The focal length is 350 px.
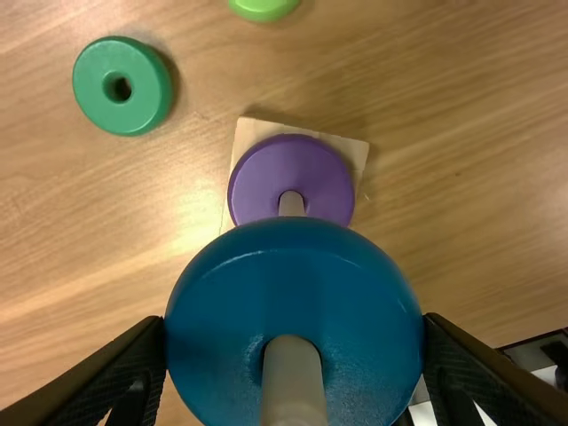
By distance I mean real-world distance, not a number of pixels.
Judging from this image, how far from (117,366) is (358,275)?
0.052m

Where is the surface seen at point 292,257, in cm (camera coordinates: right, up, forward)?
(0.1, -1.0, 7.7)

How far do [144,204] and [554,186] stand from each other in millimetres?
291

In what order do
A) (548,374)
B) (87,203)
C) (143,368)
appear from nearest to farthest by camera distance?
(143,368)
(87,203)
(548,374)

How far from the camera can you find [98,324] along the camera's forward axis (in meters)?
0.282

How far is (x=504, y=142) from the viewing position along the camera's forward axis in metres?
0.232

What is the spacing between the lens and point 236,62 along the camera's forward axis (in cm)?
21.8

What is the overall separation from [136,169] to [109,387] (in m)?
0.203

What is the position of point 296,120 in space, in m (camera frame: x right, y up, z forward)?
(0.006, 0.060, 0.229)

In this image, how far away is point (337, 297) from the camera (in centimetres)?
7.8

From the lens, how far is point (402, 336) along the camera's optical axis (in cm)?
8.0

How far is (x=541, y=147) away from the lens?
233 mm

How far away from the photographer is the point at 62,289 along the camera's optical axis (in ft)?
0.891

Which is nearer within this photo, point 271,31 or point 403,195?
point 271,31

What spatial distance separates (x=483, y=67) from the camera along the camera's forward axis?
21.8cm

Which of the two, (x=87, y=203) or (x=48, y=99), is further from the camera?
(x=87, y=203)

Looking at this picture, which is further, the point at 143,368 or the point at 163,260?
the point at 163,260

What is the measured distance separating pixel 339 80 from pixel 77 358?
306 millimetres

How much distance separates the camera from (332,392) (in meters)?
0.085

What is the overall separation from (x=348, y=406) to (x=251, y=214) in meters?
0.127

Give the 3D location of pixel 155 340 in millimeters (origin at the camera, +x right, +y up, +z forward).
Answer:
(-29, -29, 77)

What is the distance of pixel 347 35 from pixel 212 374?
0.667 ft

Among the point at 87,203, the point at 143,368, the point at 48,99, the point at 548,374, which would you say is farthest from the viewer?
the point at 548,374
